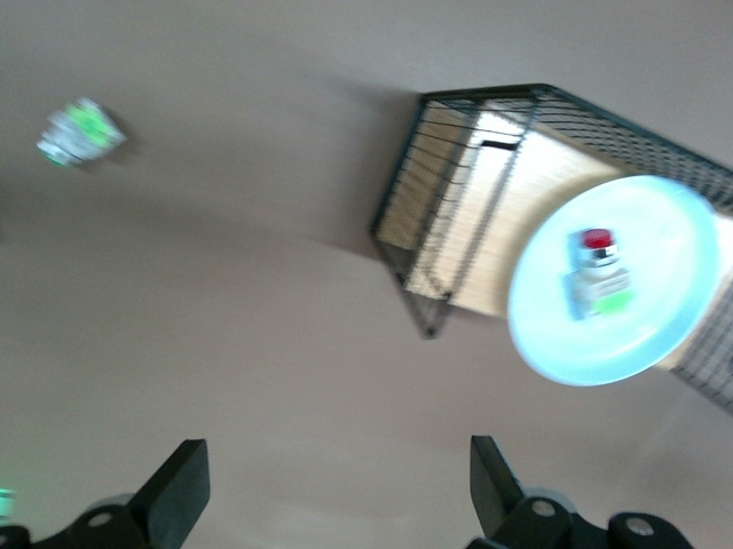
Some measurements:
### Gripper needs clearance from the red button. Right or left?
left

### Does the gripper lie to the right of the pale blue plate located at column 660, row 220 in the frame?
nope

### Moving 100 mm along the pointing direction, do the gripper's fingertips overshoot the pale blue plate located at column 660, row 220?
nope

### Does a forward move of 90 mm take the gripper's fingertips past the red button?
nope

